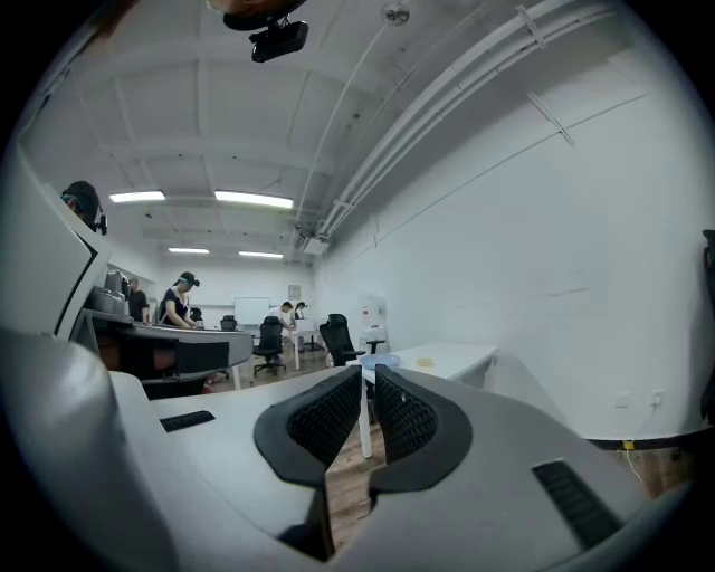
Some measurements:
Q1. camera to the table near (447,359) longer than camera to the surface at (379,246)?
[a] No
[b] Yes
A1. [a] No

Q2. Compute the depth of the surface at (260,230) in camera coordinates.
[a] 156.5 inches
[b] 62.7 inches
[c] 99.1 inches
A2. [a] 156.5 inches

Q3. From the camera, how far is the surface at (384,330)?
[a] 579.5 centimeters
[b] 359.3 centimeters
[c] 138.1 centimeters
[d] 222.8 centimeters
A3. [d] 222.8 centimeters

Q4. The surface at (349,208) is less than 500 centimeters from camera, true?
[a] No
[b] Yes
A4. [b] Yes

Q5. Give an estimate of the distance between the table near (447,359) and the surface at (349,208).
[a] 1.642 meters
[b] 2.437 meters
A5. [b] 2.437 meters

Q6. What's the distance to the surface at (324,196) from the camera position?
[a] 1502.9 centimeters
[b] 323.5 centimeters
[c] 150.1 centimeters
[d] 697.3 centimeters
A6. [b] 323.5 centimeters

